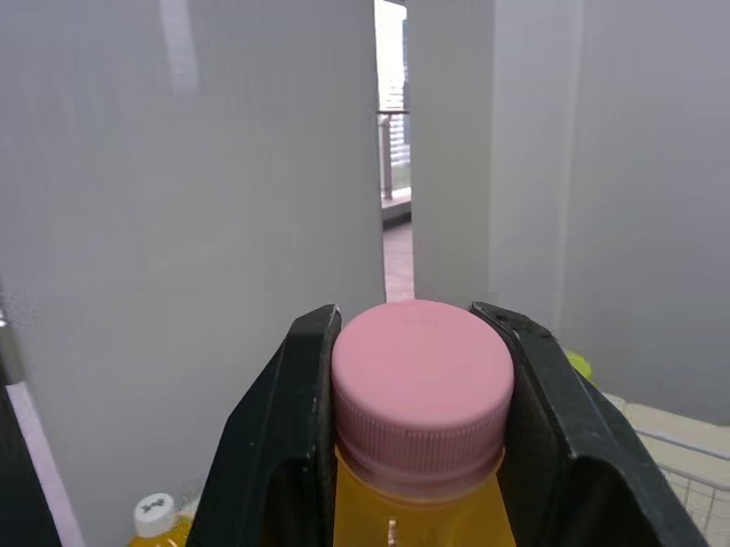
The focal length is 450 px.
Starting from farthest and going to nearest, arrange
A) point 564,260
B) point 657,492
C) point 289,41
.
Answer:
point 564,260 → point 289,41 → point 657,492

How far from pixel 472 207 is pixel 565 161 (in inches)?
8.73

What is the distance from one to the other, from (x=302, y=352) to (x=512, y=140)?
2.719 feet

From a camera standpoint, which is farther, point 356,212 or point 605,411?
point 356,212

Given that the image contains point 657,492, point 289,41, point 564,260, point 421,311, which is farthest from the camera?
point 564,260

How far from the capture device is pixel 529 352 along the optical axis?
7.3 cm

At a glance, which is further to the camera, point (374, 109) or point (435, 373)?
point (374, 109)

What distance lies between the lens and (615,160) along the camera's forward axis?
2.754 feet

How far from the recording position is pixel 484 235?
86.1 centimetres

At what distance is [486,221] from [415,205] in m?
0.169

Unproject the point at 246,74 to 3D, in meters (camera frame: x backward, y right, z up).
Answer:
(-0.649, -0.173, 0.290)

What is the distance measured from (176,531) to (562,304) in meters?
0.852

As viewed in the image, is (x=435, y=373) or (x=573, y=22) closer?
(x=435, y=373)

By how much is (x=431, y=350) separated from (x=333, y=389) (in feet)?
0.058

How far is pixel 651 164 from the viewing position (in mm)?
812

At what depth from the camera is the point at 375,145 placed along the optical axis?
88.2cm

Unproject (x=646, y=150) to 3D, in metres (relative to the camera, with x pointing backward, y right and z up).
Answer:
(-0.811, 0.511, 0.225)

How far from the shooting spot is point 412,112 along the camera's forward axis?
89.7 centimetres

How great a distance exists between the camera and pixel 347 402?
0.070 m

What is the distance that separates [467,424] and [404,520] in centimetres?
2.2

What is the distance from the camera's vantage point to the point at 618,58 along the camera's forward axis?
80.3 centimetres

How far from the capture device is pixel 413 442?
2.54 inches

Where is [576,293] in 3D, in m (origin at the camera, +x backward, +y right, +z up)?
(-0.937, 0.440, -0.040)
